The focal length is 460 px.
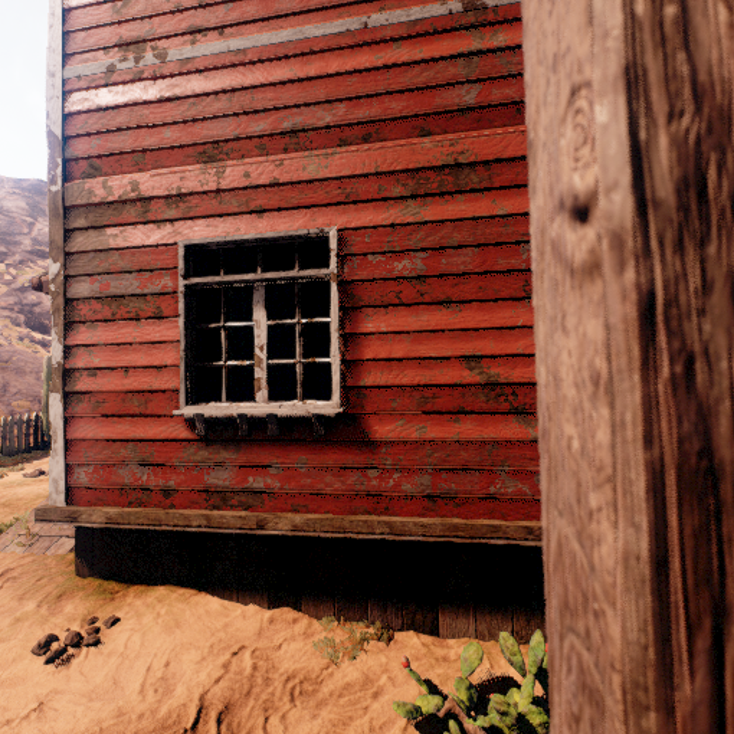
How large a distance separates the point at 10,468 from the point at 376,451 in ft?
31.4

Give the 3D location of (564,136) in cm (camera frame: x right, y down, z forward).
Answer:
(16, -19, 37)

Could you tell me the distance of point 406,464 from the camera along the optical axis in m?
3.62

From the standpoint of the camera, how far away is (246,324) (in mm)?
3945

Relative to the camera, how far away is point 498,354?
11.4 feet

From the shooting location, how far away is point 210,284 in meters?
3.97

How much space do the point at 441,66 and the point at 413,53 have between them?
0.82 feet

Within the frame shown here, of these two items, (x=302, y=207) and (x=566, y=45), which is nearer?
(x=566, y=45)

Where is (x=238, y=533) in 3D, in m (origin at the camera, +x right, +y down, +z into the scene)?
(-1.11, 1.44, 4.02)

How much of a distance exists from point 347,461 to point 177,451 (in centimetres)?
152

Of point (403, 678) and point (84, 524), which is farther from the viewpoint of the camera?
point (84, 524)

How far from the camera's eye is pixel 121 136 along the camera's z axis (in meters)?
4.15

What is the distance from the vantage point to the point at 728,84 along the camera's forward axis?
1.03 feet

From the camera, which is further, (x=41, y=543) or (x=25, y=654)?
(x=41, y=543)

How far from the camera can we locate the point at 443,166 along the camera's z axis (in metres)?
3.59

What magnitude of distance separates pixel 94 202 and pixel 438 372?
3.46 m

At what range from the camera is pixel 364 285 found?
371 cm

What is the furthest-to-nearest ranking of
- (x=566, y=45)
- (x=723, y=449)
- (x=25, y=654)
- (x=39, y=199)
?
(x=39, y=199), (x=25, y=654), (x=566, y=45), (x=723, y=449)

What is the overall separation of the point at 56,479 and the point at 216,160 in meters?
3.21

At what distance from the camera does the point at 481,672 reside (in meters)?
3.21

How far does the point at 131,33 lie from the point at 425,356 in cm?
394

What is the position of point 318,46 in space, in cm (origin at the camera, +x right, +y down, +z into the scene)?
(-40, -266, 379)

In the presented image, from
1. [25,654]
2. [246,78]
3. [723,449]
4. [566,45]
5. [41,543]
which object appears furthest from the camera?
[41,543]
